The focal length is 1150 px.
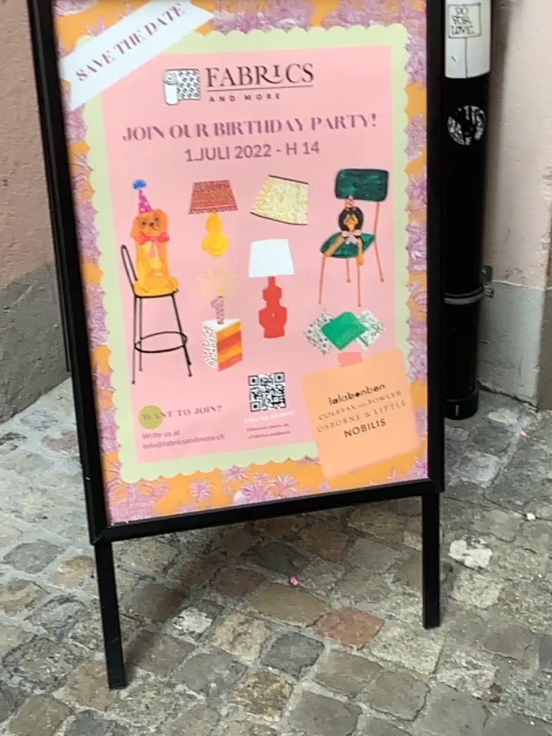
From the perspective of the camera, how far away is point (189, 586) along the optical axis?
222cm

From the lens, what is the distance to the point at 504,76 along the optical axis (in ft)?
7.75

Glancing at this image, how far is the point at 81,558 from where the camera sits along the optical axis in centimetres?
228

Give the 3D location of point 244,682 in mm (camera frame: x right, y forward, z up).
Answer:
(-56, 1993, -551)

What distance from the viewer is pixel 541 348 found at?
2.80 metres

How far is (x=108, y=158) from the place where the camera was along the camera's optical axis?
1.78m

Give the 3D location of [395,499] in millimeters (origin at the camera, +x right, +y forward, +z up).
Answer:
(258, 2470, -284)

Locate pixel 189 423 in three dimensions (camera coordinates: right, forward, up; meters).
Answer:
(-0.14, 1.91, -0.09)

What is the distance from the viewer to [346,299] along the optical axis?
1.93 metres

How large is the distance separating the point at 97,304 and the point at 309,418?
1.35 feet

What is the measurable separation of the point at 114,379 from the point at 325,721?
671mm

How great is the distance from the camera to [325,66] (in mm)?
1829

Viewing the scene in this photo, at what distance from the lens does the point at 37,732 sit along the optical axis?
188 centimetres

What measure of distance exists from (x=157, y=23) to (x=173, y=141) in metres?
0.18

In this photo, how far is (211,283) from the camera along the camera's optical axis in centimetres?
187
